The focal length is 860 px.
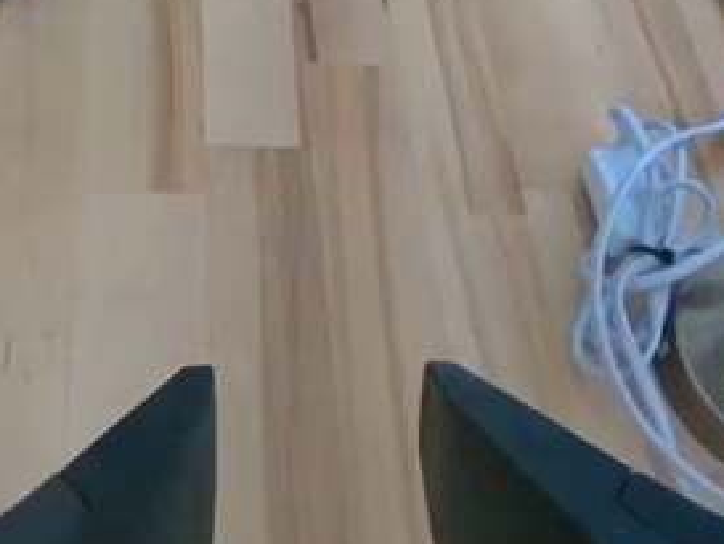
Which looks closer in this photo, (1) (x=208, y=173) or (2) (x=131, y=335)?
(2) (x=131, y=335)

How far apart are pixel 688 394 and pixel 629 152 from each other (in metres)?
0.105

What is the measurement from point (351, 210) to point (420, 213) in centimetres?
3.0

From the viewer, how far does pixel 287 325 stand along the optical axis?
0.327 m

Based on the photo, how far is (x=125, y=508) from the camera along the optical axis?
2.57 inches

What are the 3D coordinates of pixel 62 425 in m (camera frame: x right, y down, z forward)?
(-0.104, 0.053, 0.287)

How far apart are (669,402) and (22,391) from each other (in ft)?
0.791

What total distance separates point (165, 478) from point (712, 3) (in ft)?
1.594

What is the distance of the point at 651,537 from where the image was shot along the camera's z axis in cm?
6.8

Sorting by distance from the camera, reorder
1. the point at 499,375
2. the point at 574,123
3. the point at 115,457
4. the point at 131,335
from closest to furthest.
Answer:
1. the point at 115,457
2. the point at 131,335
3. the point at 499,375
4. the point at 574,123

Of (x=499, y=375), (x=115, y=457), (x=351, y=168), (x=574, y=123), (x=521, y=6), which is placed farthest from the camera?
(x=521, y=6)

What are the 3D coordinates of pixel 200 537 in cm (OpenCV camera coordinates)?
(-1.6, 2.6, 8.5)

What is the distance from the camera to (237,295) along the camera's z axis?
0.328m

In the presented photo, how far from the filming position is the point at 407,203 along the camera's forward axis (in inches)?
14.55

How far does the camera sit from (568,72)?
0.432 meters

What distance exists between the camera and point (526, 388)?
338 mm

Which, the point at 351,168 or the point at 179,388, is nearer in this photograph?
the point at 179,388

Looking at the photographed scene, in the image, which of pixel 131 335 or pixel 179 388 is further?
pixel 131 335

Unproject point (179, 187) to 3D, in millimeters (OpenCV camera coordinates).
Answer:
(-76, -35, 347)

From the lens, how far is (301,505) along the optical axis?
0.294m

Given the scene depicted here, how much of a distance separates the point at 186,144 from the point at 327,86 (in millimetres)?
74

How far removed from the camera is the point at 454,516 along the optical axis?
0.316ft

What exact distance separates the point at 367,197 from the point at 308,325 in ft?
0.220
